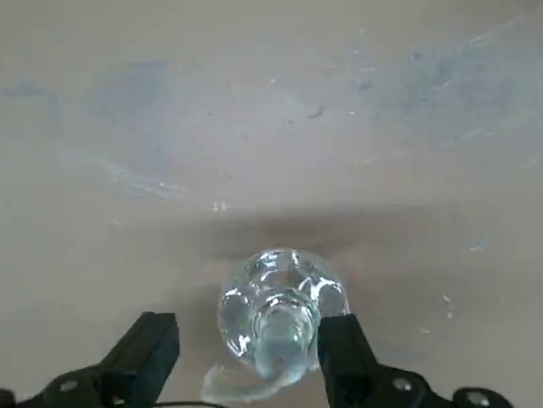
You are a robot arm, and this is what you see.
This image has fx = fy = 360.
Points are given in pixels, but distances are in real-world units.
**Question:** Length of the straight line joining the point at x=312, y=168 and the point at x=113, y=29?
**Answer:** ~165 mm

**Question:** how far apart the point at x=31, y=70 and the point at x=430, y=273
**Answer:** About 311 mm.

**Question:** What depth does the camera see the point at x=430, y=273 at?
**Answer:** It's roughly 250 mm from the lens.

**Question:** distance the point at x=41, y=166 and the point at x=496, y=194
**Answer:** Close to 318 mm.

**Question:** What's the depth of the point at x=496, y=194 in this frame?
**Answer:** 246 mm.

